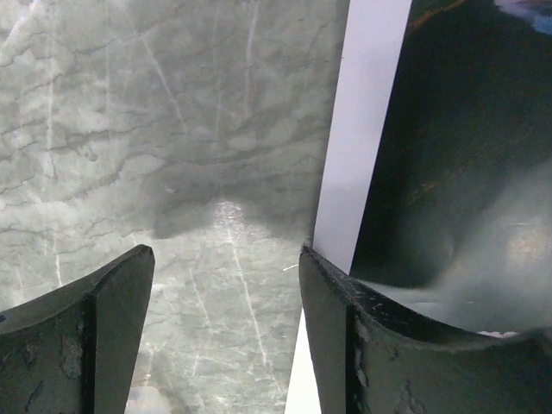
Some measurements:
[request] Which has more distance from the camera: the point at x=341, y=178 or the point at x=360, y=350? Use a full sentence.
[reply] Of the point at x=360, y=350 and the point at x=341, y=178, the camera is farther from the point at x=341, y=178.
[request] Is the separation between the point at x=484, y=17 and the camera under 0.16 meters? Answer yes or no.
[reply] Yes.
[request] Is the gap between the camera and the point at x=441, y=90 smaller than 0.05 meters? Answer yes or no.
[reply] No.
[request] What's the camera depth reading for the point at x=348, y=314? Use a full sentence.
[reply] The camera depth at the point at x=348, y=314 is 0.085 meters.
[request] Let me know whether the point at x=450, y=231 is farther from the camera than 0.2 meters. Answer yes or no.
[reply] No.
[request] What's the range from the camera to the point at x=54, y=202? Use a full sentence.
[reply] The distance from the camera to the point at x=54, y=202 is 0.152 meters.
